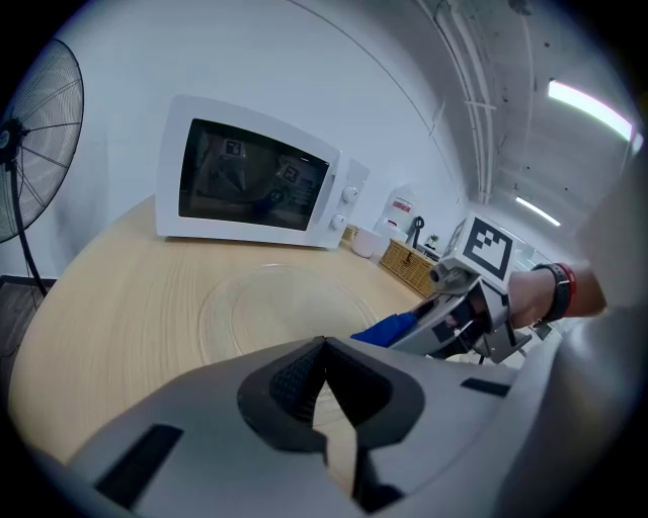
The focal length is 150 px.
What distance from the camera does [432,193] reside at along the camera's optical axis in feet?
6.59

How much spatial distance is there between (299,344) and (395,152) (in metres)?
1.77

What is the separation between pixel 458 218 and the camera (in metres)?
3.40

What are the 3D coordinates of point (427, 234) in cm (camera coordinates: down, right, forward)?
(-51.2, 202.3, 265.3)

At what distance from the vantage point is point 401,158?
1.33 m

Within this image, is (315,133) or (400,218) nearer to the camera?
(315,133)

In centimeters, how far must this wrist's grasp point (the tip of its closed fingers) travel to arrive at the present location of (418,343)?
9.2

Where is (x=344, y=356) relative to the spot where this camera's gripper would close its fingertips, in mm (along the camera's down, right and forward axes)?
(4, 4, -29)

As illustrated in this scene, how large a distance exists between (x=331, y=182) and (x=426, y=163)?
2.11 metres

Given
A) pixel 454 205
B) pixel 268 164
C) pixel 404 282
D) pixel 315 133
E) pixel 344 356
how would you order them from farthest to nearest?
pixel 454 205, pixel 315 133, pixel 404 282, pixel 268 164, pixel 344 356

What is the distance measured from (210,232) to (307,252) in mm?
234

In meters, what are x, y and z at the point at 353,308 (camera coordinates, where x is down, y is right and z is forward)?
(0.086, 0.052, 0.264)

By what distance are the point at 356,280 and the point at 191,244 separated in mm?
368

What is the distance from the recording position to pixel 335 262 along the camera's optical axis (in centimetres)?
41.2

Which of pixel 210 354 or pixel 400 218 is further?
pixel 400 218

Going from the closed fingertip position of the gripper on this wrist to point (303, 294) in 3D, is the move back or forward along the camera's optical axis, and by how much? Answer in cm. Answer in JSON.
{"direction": "forward", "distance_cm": 13.7}

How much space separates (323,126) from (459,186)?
343.2cm

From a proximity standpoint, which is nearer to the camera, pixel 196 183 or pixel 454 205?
pixel 196 183

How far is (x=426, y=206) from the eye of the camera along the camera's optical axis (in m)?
2.10

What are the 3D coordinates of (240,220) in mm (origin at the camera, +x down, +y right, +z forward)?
(-80, -168, 278)

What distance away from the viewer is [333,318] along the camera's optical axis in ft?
0.74

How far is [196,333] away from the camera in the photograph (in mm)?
123

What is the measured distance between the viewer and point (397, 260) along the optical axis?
1.673 ft

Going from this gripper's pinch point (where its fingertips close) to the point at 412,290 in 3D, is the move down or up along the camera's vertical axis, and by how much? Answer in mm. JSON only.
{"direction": "down", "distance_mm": 45}

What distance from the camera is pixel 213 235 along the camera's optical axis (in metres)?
0.26

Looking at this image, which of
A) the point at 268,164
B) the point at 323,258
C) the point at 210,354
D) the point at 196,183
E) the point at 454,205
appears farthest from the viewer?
the point at 454,205

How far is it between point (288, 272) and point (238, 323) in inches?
5.61
